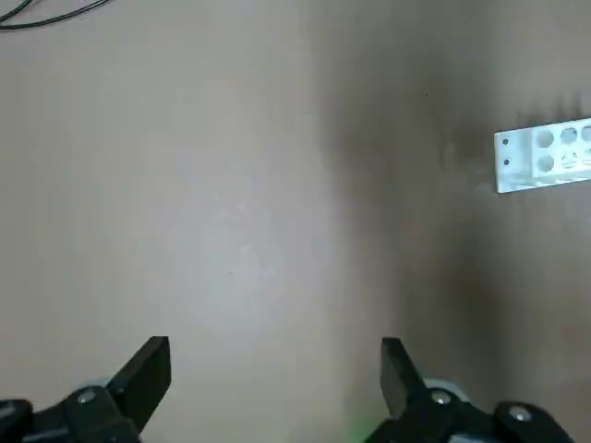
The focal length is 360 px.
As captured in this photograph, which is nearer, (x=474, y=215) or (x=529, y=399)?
(x=474, y=215)

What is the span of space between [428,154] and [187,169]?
40.0 cm

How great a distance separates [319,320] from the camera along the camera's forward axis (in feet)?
2.120

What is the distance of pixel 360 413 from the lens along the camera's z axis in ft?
2.246

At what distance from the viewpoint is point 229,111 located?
0.575 metres

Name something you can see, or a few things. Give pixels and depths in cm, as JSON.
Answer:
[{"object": "rack", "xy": [545, 156], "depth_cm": 50.3}]

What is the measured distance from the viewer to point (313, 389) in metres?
0.673

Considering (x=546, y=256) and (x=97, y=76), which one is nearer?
(x=97, y=76)

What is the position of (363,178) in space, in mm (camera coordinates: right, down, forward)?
(111, -80, 599)

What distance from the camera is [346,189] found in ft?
1.974

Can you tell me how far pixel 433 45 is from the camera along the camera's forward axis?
56.0 cm

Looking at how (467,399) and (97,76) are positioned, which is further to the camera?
(467,399)

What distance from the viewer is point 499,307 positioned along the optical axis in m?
0.645

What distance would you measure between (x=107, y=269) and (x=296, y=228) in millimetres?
338

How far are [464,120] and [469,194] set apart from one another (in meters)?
0.123

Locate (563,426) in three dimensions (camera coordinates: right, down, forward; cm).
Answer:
(51.7, 38.9, 69.1)

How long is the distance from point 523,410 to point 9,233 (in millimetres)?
756

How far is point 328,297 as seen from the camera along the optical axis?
0.638 metres
